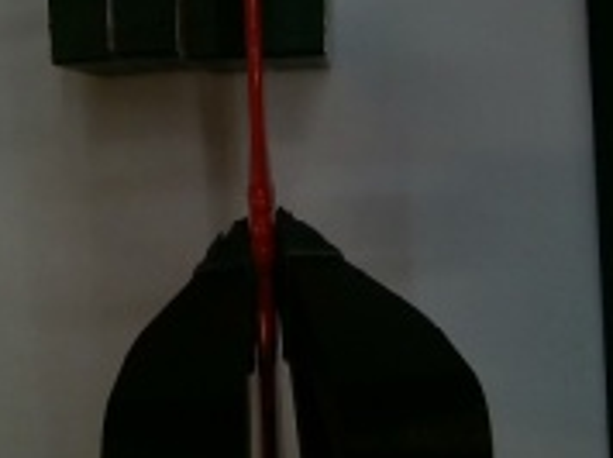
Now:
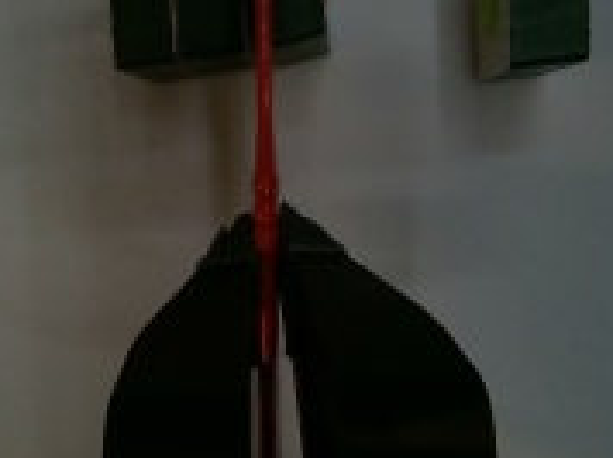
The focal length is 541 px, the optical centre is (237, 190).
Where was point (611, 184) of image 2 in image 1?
[493, 171]
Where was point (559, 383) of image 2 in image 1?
hidden
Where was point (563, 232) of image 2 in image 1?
[451, 221]
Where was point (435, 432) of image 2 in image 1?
on the gripper
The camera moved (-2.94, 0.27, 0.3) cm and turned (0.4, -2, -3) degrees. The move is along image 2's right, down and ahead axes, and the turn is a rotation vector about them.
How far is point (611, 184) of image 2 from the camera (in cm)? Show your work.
In image 1: (493, 171)
Lens distortion: small
With the camera's turn undone = (493, 171) rotated by (-0.4, 2, 3) degrees = (517, 189)
Shift in x = 517 - 611 = -94 px
Pixels from centre = 517 - 237 = 280 px
Depth = (focal length · move right - pixels from centre · move ahead) / shift = (541 · (-2.94) - 280 · 0.3) / (-94) = (-1590.54 - 84) / (-94) = -1674.54 / (-94) = 17.8 cm
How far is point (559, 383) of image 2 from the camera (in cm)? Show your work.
In image 1: hidden, so can't triangulate
Depth ≈ 18.0 cm
